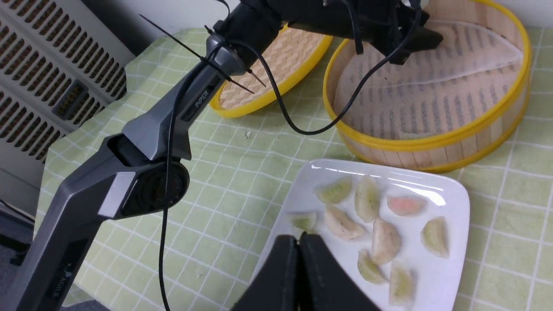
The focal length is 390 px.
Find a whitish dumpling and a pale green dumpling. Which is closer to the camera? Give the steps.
Whitish dumpling: at (433, 234), depth: about 45.5 cm
Pale green dumpling: at (333, 192), depth: about 53.0 cm
Comparison: 45.5 < 53.0
Answer: whitish dumpling
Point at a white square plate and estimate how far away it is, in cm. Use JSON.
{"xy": [436, 271], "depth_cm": 44.1}
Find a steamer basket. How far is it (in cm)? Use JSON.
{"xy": [438, 153], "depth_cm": 47.2}
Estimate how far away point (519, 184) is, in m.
0.457
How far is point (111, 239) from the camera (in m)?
0.694
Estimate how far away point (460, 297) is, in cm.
42.1
